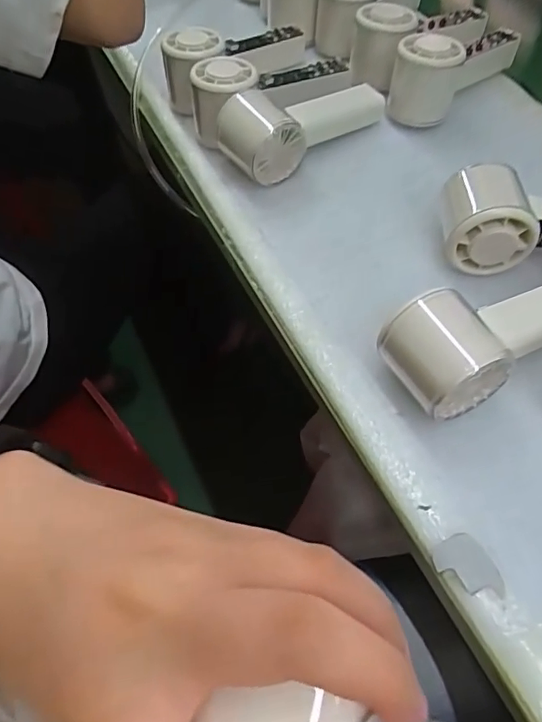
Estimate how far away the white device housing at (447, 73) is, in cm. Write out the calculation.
Endpoints: (394, 65), (510, 65)
True size ≈ 10.7 cm
Apparent size = 510 − 394 = 116 px
Focal length ≈ 530 px
Distance from the camera = focal length × true size / apparent size = 530 × 10.7 / 116 = 48.9 cm
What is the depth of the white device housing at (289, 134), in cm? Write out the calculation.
Endpoints: (217, 123), (382, 115)
True size ≈ 14.2 cm
Apparent size = √((382 − 217)² + (123 − 115)²) = 165 px
Distance from the camera = focal length × true size / apparent size = 530 × 14.2 / 165 = 45.6 cm
